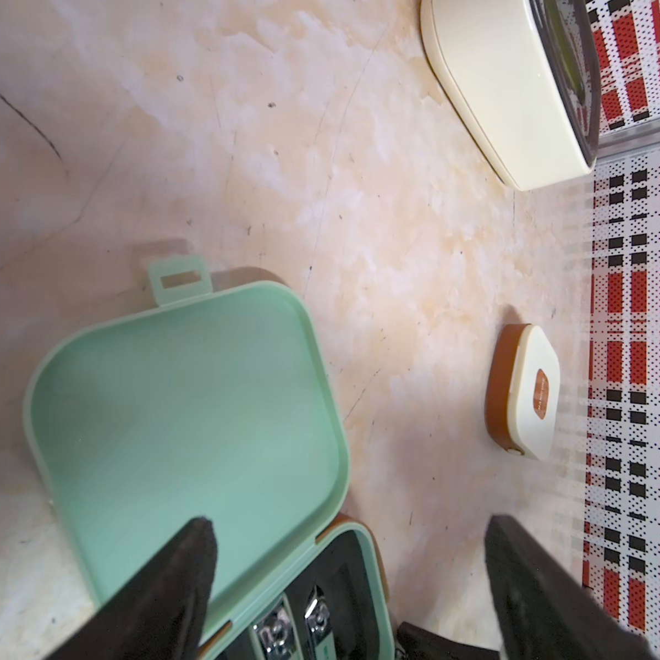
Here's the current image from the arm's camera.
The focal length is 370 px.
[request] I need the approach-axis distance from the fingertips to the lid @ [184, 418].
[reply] Approx. 4.4 centimeters
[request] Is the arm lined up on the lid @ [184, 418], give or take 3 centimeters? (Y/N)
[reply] N
